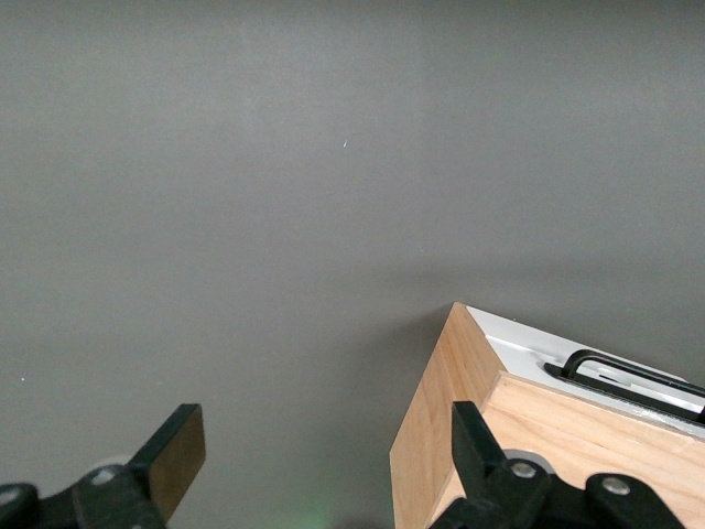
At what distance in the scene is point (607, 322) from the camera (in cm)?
58.5

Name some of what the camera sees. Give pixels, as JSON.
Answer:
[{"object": "handle", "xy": [621, 363]}]

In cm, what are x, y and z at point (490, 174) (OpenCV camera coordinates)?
(17.2, -12.0, 54.2)

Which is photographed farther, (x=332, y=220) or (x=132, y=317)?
(x=132, y=317)

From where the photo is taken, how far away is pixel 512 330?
20.89 inches

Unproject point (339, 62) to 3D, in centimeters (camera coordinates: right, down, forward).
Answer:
(-1.9, -25.1, 51.5)

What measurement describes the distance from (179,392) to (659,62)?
76.9cm

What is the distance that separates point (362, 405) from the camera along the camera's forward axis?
2.062 feet

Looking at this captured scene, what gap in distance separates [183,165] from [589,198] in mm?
526

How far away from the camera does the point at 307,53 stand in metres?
0.514

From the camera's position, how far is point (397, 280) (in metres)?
0.580

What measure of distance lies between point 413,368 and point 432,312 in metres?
0.089

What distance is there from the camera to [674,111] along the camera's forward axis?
51.7cm

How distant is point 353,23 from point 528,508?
53.9cm

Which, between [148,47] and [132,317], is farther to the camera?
[132,317]

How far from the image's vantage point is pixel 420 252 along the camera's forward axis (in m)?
0.570

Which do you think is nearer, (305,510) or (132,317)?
(132,317)

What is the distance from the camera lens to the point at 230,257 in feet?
1.898
